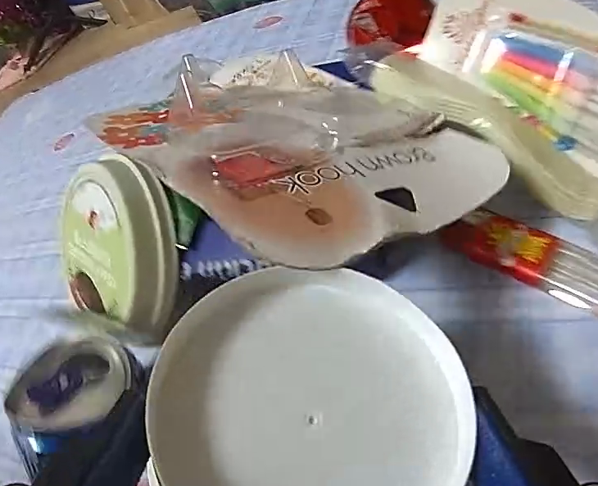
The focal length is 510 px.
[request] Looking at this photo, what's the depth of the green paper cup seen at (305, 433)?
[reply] 4.0 in.
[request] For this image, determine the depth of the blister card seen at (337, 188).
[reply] 6.3 in.
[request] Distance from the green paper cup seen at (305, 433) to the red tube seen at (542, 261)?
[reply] 4.7 in.
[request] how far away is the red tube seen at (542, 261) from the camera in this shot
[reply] 6.8 in.
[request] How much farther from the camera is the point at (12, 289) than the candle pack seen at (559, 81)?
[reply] 4.9 in.
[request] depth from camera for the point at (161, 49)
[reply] 20.1 in.
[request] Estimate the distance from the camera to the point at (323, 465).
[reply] 3.8 in.
